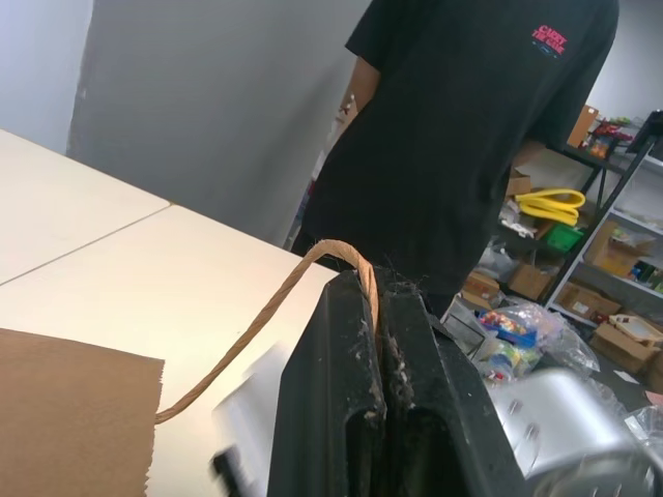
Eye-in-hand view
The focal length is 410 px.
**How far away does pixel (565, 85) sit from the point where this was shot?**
78.5 cm

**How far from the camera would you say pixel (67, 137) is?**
90.8 cm

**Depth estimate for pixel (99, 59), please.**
85.1 cm

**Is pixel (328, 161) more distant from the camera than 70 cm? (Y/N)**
Y

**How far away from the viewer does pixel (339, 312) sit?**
7.1 cm

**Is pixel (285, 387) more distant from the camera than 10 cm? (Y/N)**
N

